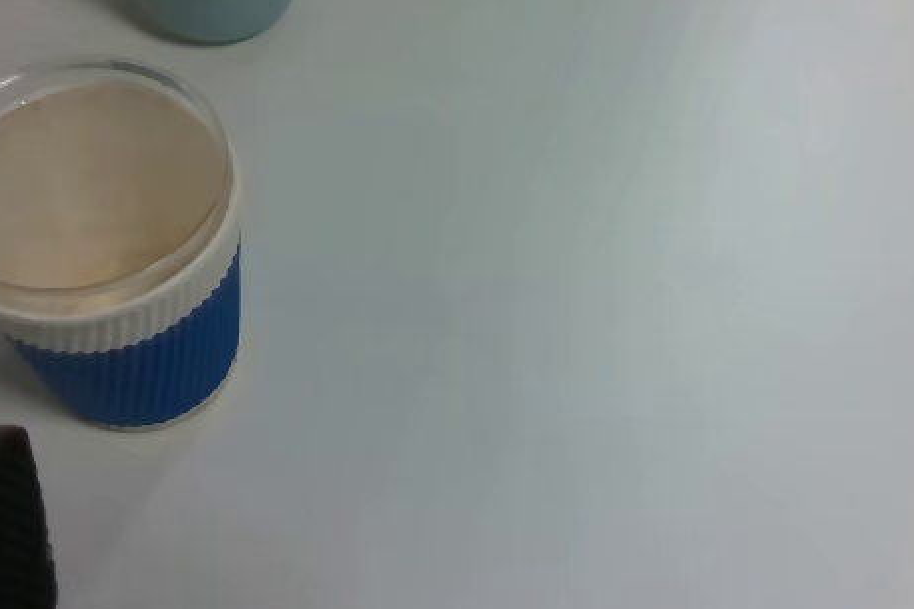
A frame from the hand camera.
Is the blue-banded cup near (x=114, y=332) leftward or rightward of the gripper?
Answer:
left
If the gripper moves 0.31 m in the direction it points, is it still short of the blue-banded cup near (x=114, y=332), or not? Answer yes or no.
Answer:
no
